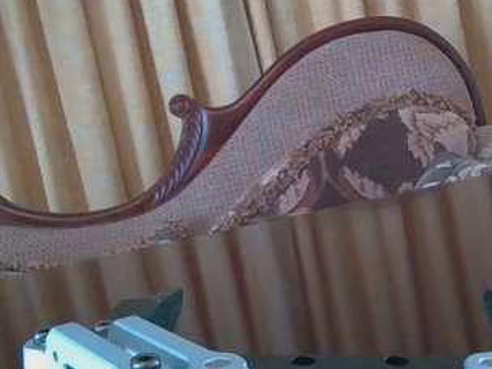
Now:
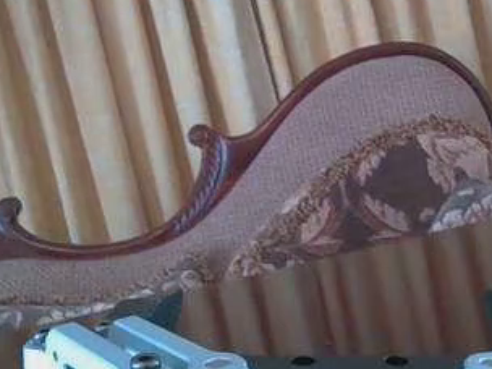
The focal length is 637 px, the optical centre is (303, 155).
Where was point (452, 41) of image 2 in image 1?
[437, 17]
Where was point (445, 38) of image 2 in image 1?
[431, 14]
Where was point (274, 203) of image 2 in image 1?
[254, 174]
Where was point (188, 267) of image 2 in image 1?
[166, 237]
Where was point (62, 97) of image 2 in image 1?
[42, 65]
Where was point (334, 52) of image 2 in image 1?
[318, 25]
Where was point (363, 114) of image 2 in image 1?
[345, 87]
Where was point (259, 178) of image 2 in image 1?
[240, 150]
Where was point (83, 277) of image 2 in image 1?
[60, 245]
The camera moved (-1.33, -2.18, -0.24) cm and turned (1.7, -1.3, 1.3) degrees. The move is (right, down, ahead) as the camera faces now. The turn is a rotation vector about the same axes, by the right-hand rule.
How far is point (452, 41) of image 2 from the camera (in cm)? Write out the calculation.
Match in image 1: (437, 17)
Lens distortion: small
Corrected for the turn = (437, 17) rotated by (-1.7, 1.3, -1.3) degrees = (448, 33)
Disparity in y = 33 − 41 = -8 px, too small to triangulate
Estimated depth ≈ 229.3 cm
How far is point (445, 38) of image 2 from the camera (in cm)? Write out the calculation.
Match in image 1: (431, 14)
Lens distortion: small
Corrected for the turn = (431, 14) rotated by (-1.7, 1.3, -1.3) degrees = (442, 30)
Disparity in y = 30 − 38 = -8 px, too small to triangulate
Estimated depth ≈ 229.8 cm
